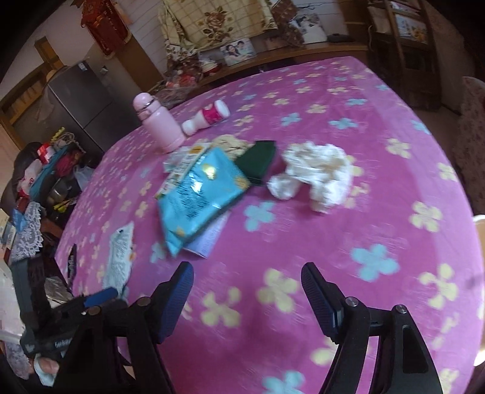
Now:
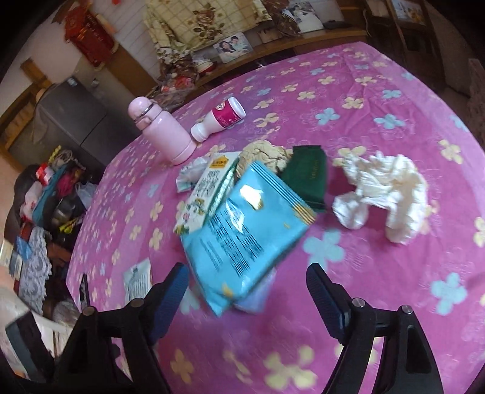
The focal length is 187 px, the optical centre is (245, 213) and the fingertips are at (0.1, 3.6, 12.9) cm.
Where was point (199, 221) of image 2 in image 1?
[173, 188]
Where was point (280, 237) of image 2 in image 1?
[222, 197]
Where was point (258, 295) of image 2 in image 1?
[203, 240]
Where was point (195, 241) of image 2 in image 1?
[166, 199]
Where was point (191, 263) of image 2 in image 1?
[161, 215]
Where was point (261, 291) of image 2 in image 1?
[207, 239]
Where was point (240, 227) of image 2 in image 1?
[197, 190]
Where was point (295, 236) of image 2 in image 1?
[231, 197]
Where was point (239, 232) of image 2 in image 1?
[196, 194]
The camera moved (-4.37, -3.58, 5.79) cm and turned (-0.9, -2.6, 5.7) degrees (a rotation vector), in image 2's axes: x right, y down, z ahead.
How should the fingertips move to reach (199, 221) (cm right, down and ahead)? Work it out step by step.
Match in image 1: (173, 188)
Lens distortion: small
With the camera's turn undone = (173, 188) rotated by (0.9, 2.6, -5.7) degrees = (180, 192)
Parallax in y = 192 - 221 = -29 px
Pixels from centre = 192 - 213 = -21 px
Depth = (focal length * move down - pixels from centre * move ahead) / parallax = (187 * (-3.58) - (-21) * 5.79) / (-29) = (-669.46 - (-121.59)) / (-29) = -547.87 / (-29) = 18.9 cm
Right of the camera: about -4.8 cm
Down from the camera: about 0.8 cm
From the fingertips = (right, down, depth) - fingertips = (-4.8, 0.8, 18.9) - (0.1, 3.6, 12.9) = (-4.9, -2.8, 6.0) cm
Would closing now pinch that exact spot? no
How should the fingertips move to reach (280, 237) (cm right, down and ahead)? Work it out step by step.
Match in image 1: (222, 197)
Lens distortion: small
With the camera's turn undone = (222, 197) rotated by (0.9, 2.6, -5.7) degrees = (229, 196)
Parallax in x = 229 - 280 = -51 px
Pixels from centre = 229 - 245 = -16 px
Depth = (focal length * move right - pixels from centre * move ahead) / parallax = (187 * (-4.37) - (-16) * 5.79) / (-51) = (-817.19 - (-92.64)) / (-51) = -724.55 / (-51) = 14.2 cm
Right of the camera = (x - centre x) * depth / focal length = (280 - 245) * 14.2 / 187 = 2.7 cm
Down from the camera = (y - centre y) * depth / focal length = (237 - 213) * 14.2 / 187 = 1.8 cm
From the fingertips = (right, down, depth) - fingertips = (2.7, 1.8, 14.2) - (0.1, 3.6, 12.9) = (2.6, -1.8, 1.3) cm
Would closing now pinch that exact spot? no
